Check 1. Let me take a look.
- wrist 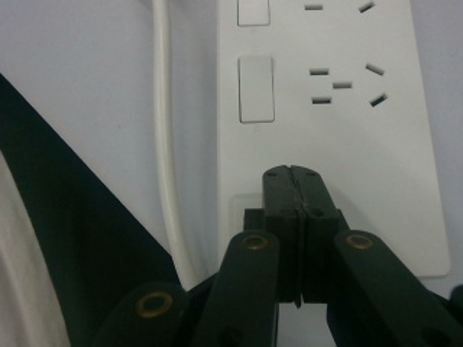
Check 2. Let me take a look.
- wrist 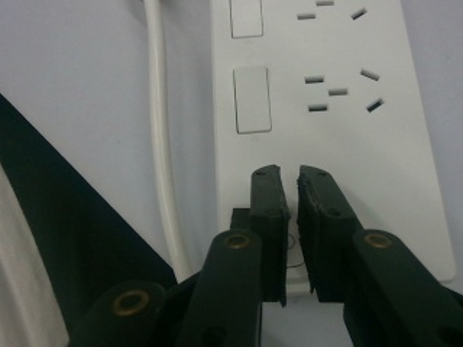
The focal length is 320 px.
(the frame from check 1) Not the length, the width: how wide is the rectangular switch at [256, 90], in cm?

1.4 centimetres

